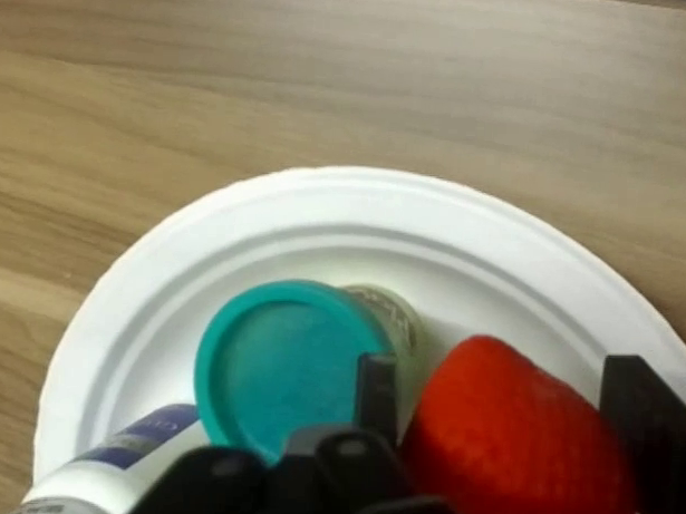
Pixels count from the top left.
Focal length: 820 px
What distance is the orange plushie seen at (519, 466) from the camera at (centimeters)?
13.3 cm.
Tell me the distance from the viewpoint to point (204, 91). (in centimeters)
25.1 cm.
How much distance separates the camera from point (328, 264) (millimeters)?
233 mm.
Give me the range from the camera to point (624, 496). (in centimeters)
13.9 cm.
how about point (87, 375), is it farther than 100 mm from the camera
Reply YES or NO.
YES.
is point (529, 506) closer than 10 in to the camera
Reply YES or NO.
YES.
